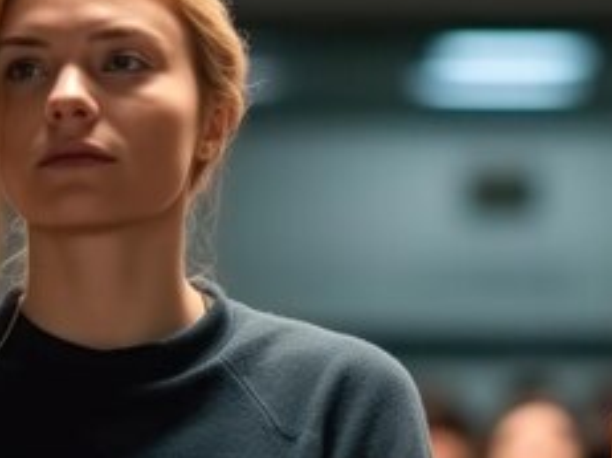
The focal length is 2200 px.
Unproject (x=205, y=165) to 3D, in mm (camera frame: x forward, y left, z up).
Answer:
(2073, 94, 60)

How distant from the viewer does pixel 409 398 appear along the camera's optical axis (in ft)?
6.53

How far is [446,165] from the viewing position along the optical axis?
7806mm

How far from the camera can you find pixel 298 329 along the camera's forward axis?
206 centimetres

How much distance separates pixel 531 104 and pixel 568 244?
769 mm

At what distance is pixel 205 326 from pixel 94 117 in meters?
0.22

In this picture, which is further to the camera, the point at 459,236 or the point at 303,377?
the point at 459,236

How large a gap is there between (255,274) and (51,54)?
578 centimetres

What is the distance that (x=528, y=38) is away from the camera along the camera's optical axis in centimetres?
649

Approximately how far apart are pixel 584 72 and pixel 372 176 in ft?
3.67

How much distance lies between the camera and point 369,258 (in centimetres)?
795

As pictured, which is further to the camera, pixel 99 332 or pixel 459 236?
pixel 459 236

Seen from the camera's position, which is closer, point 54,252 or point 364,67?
point 54,252

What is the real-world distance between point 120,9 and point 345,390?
1.30 ft

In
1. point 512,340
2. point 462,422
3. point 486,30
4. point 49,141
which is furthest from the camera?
point 512,340

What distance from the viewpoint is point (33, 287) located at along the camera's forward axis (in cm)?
200

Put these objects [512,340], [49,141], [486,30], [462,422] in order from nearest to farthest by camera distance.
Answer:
[49,141], [462,422], [486,30], [512,340]

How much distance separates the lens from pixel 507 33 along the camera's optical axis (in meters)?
6.45

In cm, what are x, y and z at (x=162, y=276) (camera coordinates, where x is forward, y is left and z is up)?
(199, 13, -4)

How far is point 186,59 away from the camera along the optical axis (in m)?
1.99

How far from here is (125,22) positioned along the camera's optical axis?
195 centimetres

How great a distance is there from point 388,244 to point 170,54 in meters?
6.03

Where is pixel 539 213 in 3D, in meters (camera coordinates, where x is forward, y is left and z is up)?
(7.81, -0.83, 0.06)
